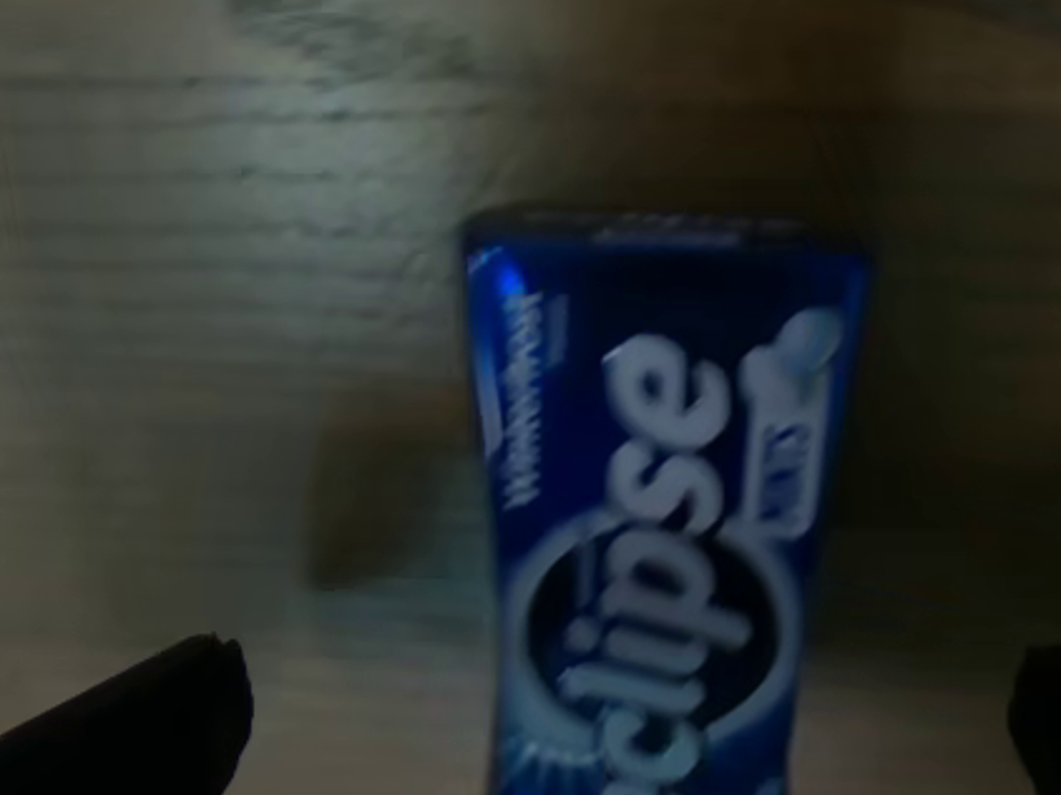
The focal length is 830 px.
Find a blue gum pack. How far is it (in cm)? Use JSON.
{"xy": [657, 511], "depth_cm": 7.6}
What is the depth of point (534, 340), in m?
0.073
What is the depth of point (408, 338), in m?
0.098
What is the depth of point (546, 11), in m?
0.086
